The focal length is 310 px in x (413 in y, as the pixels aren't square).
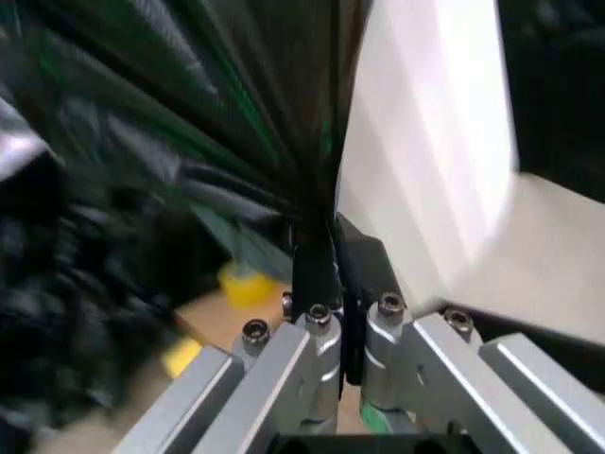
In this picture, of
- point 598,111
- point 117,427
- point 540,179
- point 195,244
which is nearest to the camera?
point 598,111

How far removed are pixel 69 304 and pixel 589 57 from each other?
0.862m

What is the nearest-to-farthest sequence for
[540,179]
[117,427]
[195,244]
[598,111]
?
[598,111] → [540,179] → [117,427] → [195,244]

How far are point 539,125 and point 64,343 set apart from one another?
33.19 inches

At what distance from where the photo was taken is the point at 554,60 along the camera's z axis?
0.300 metres

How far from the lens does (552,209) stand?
1.206 feet

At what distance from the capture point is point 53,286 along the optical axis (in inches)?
24.98

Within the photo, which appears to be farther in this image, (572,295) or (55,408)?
(55,408)

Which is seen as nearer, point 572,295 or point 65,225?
point 572,295

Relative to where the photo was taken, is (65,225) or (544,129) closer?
(544,129)

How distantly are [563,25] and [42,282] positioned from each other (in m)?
0.883

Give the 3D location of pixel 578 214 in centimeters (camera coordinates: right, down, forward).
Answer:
(31.9, -1.3, 34.7)

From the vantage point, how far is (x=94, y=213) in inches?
26.96

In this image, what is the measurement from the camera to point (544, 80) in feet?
1.040

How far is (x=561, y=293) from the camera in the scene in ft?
1.273

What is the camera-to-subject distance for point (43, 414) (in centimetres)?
59.2

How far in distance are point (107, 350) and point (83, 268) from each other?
0.488 feet

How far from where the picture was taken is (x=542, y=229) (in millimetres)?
383

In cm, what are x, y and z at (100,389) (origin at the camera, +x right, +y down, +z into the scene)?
(-39.1, 23.5, 59.5)

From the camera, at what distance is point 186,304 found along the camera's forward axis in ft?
2.323

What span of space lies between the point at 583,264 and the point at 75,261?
874mm

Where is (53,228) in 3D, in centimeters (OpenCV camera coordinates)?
(-53.3, -0.2, 65.4)

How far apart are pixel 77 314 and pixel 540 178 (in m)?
0.826
